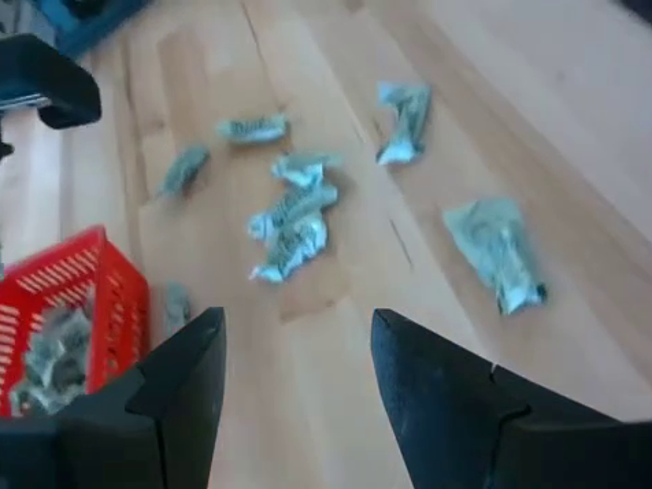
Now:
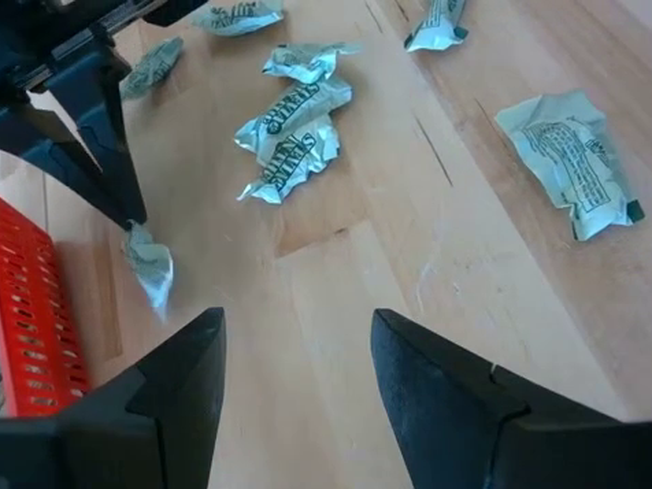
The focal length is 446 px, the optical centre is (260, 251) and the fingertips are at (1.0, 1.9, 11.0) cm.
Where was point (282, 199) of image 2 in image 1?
[283, 278]
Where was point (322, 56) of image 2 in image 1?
[313, 166]
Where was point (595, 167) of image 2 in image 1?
[512, 258]
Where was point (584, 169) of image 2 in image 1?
[505, 258]
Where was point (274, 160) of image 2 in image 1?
[277, 247]
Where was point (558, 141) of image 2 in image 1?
[486, 237]
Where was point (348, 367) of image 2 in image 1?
[332, 412]
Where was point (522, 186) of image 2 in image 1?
[463, 271]
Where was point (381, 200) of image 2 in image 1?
[359, 280]
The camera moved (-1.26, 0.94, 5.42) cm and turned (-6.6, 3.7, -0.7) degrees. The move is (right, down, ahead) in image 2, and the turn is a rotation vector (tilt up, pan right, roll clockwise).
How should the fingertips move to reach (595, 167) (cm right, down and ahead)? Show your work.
Match in image 1: (512, 258)
Lens distortion: small
Corrected for the turn = (512, 258) rotated by (6.6, -3.7, 0.7) degrees = (476, 210)
Disparity in x = 476 - 595 = -119 px
Pixels from centre = 476 - 260 = 216 px
Depth = (focal length · move right - pixels from centre · move ahead) / disparity = (446 · (-1.26) - 216 · 5.42) / (-119) = (-561.96 - 1170.72) / (-119) = -1732.68 / (-119) = 14.6 cm
Right of the camera ≈ 11.2 cm
Down from the camera ≈ -2.8 cm
Offset = (right, down, depth) - fingertips = (11.2, -2.8, 14.6) - (1.0, 1.9, 11.0) = (10.2, -4.7, 3.6) cm
If I closed now, would that point be between the fingertips? no
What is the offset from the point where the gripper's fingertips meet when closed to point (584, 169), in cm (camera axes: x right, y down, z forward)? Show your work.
Match in image 1: (505, 258)
Lens distortion: small
Corrected for the turn = (505, 258) rotated by (6.6, -3.7, 0.7) degrees = (470, 210)
Disparity in x = 470 - 584 = -114 px
Pixels from centre = 470 - 260 = 210 px
Depth = (focal length · move right - pixels from centre · move ahead) / disparity = (446 · (-1.26) - 210 · 5.42) / (-114) = (-561.96 - 1138.2) / (-114) = -1700.16 / (-114) = 14.9 cm
Right of the camera ≈ 11.0 cm
Down from the camera ≈ -2.8 cm
Offset = (right, down, depth) - fingertips = (11.0, -2.8, 14.9) - (1.0, 1.9, 11.0) = (10.0, -4.7, 3.9) cm
If I closed now, would that point be between the fingertips? no
